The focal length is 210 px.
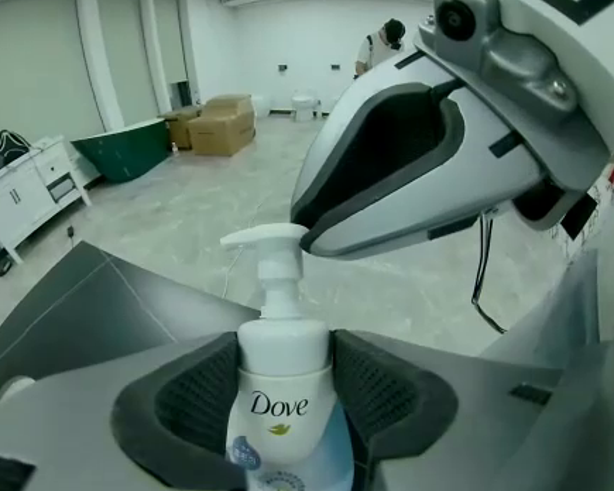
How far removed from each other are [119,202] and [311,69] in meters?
4.514

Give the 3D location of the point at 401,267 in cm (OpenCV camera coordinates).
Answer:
(60.1, 14.3, 131.9)

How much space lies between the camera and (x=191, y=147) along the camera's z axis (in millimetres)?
2749

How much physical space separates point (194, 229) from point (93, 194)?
1.845m

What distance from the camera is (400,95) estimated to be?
0.092 metres

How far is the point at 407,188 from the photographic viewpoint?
0.082 meters

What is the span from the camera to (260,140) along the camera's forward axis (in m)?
3.121

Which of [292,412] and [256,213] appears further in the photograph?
[256,213]

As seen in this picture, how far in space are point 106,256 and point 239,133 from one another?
2959 millimetres

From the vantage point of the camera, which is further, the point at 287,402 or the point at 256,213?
the point at 256,213

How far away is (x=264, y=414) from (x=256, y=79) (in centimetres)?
567.9

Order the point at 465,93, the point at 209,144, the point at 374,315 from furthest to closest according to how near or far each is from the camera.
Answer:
the point at 209,144 → the point at 374,315 → the point at 465,93

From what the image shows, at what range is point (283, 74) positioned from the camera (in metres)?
3.926

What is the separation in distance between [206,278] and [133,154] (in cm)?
209.8

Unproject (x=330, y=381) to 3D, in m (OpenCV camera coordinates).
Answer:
(0.012, 0.065, 0.093)

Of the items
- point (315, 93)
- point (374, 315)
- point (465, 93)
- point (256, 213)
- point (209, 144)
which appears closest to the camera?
point (465, 93)

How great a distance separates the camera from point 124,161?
189.2 centimetres

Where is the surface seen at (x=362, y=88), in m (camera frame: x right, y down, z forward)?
(0.034, -0.091, 0.106)

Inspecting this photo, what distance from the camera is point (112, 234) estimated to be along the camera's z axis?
1.383 m

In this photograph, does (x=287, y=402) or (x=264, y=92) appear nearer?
(x=287, y=402)

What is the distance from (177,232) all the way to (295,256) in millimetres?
1683

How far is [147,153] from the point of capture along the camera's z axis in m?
2.173

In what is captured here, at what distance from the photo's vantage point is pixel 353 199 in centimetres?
9.3
